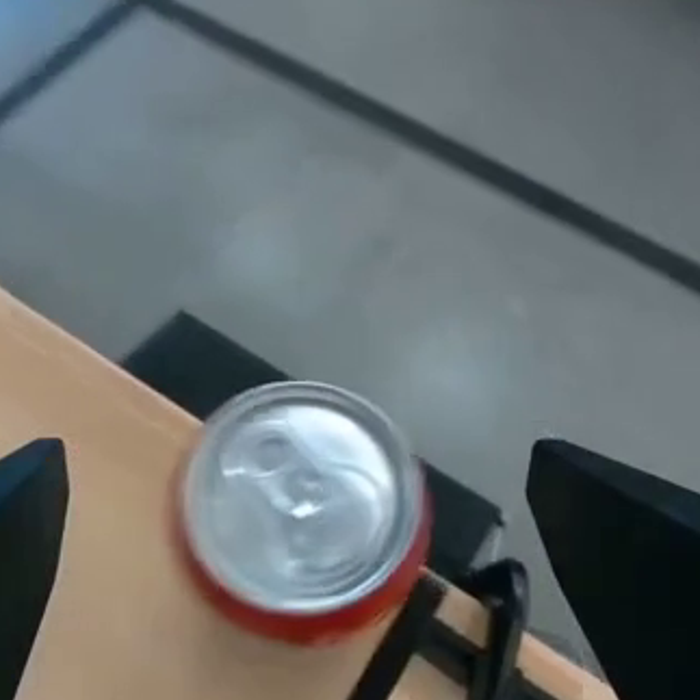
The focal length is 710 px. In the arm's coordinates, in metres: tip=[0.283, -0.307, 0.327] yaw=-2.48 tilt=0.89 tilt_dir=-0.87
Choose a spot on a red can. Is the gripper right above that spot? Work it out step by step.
Red can: pixel (304, 514)
Where the gripper would land: (309, 564)
Offset right in the picture ≈ 0.000 m
Offset up in the picture ≈ 0.011 m
Picture right, in the arm's axes = (cos(yaw), sin(yaw)) = (cos(-2.48), sin(-2.48)) = (-0.789, -0.614)
Picture up, in the arm's axes = (-sin(yaw), cos(yaw)) = (0.614, -0.789)
Move = offset right · picture right + offset up · picture up = 0.000 · (-0.789, -0.614) + 0.011 · (0.614, -0.789) = (0.007, -0.009) m
Target = tip + move = (0.283, -0.307) + (0.007, -0.009) = (0.290, -0.316) m
Length of the move = √(0.007² + (-0.009)²) = 0.011 m
Lined up (within 0.02 m)? 0.011 < 0.02, so yes
